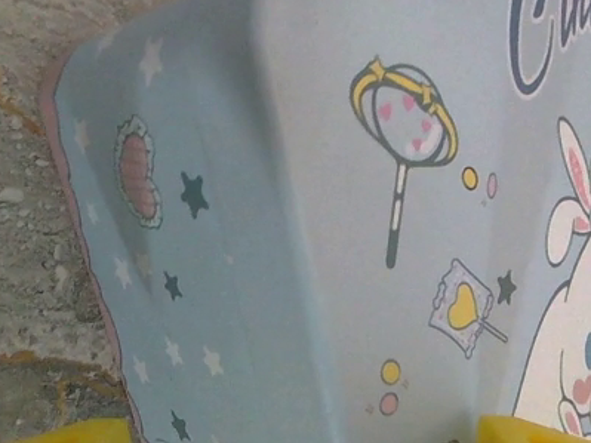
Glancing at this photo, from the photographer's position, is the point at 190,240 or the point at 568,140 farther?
the point at 568,140

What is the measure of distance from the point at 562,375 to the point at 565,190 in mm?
36

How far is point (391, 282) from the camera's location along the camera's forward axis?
7.5cm

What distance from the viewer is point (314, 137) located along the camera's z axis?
6.6 cm

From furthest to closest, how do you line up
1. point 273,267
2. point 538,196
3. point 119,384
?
point 119,384
point 538,196
point 273,267

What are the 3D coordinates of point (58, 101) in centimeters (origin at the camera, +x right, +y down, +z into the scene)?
(-4.5, -2.3, 10.9)

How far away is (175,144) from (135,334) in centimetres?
5.0

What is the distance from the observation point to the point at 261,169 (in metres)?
0.066

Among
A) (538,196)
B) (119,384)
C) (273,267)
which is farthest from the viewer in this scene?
(119,384)

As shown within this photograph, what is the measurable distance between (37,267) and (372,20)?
3.34 inches

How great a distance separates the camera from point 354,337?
7.1 centimetres

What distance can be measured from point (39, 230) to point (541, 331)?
0.099m

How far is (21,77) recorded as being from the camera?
0.374ft

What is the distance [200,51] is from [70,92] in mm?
47

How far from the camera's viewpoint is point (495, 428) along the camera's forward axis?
83 mm

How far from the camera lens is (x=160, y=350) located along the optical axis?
0.105m

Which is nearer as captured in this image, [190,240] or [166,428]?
[190,240]

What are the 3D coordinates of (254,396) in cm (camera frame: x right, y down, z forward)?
(-0.6, 2.5, 8.4)

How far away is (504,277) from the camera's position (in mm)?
94

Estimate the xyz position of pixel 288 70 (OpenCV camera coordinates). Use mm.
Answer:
(-1, -16, 63)

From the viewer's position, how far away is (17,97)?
11.3 cm

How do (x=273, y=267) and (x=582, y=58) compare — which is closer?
(x=273, y=267)
